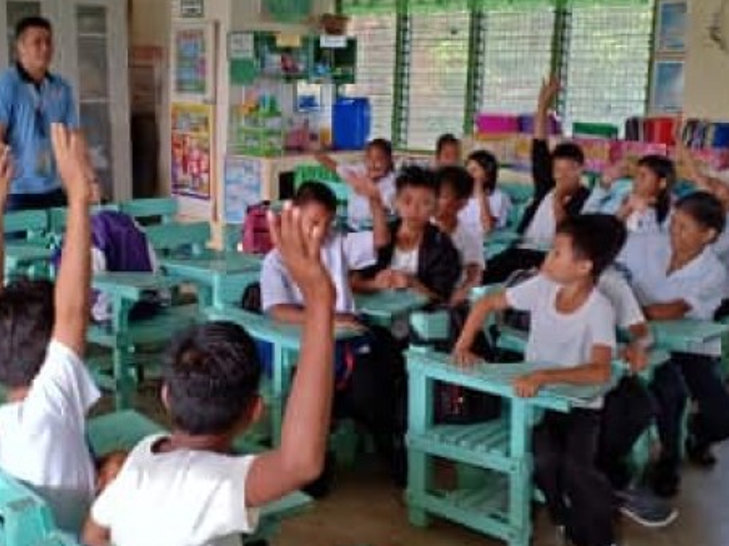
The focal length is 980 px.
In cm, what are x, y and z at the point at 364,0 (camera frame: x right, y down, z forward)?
(0, -221, 798)

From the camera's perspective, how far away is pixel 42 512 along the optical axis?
1.36 metres

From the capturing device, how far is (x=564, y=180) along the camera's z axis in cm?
509

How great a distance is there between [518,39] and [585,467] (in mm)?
5028

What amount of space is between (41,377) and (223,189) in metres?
5.70

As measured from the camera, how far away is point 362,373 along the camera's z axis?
3389 millimetres

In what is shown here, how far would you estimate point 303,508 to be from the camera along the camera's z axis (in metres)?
1.96

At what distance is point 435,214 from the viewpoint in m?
3.97

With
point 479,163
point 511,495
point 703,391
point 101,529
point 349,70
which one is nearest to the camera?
point 101,529

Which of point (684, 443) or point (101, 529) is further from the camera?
point (684, 443)

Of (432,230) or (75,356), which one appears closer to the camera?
(75,356)

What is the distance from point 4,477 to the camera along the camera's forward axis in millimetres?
1469

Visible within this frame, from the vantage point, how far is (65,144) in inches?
72.5

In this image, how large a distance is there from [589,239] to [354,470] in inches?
51.2

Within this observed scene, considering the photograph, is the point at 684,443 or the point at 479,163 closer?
the point at 684,443

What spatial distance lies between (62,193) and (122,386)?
1.08 meters

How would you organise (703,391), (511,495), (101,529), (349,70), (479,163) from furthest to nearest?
(349,70)
(479,163)
(703,391)
(511,495)
(101,529)

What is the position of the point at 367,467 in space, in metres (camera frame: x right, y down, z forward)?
(0.01, 0.72, 3.64)

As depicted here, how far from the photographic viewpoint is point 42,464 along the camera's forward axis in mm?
1663

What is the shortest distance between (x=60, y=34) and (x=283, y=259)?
239 inches

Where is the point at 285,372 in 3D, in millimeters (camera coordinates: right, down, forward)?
(-270, 339, 3343)

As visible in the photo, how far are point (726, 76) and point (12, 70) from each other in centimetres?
424

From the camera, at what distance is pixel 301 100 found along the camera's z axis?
25.3ft
